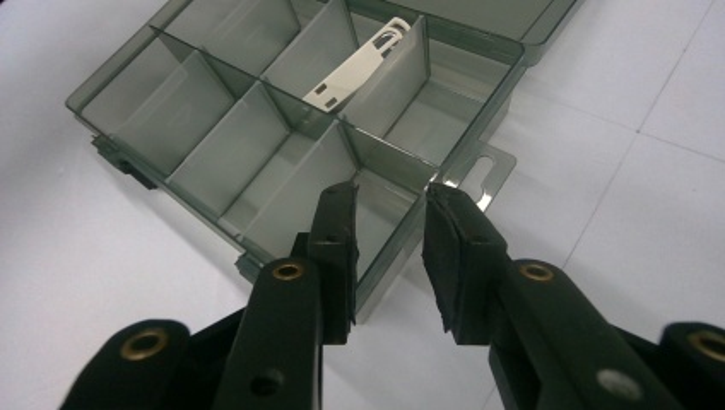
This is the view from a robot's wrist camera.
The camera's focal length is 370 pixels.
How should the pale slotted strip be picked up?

Grip it gently by its exposed end.

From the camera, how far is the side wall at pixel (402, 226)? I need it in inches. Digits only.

5.1

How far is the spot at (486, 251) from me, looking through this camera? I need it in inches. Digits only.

2.8

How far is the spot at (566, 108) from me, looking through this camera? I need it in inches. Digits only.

6.9

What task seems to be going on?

The gripper seems to be putting a small item into a divided case or taking it out.

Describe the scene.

An open, see-through grey-green case with several compartments sits on a white surface marked with thin lines. A pale slotted strip leans inside one compartment, and the others in view look empty. Two black gripper fingers reach in from the bottom of the view.

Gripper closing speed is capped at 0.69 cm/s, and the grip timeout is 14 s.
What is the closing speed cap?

The gripper's closing speed is capped at 0.69 cm/s.

